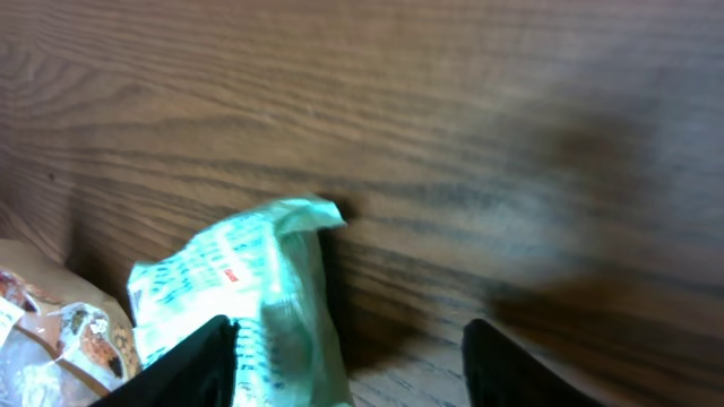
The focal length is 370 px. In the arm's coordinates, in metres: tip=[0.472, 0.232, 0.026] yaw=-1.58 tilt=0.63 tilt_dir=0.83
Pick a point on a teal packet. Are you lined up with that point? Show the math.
Teal packet: pixel (260, 296)
Where the gripper would land, going straight down: (400, 306)
Error right in the image: about -0.025 m
Error up in the image: about 0.009 m
Image right, in the arm's axes = (cos(yaw), sin(yaw)) = (cos(-1.58), sin(-1.58)) = (-0.009, -1.000)
Image up, in the arm's axes = (-sin(yaw), cos(yaw)) = (1.000, -0.009)
Move = error right * image right + error up * image up = -0.025 * (-0.009, -1.000) + 0.009 * (1.000, -0.009) = (0.009, 0.025) m
Target = tip + move = (0.472, 0.232) + (0.009, 0.025) = (0.481, 0.257) m
Length of the move = sqrt(0.009^2 + 0.025^2) = 0.027 m
Lined up (within 0.02 m)? 0.027 >= 0.02, so no
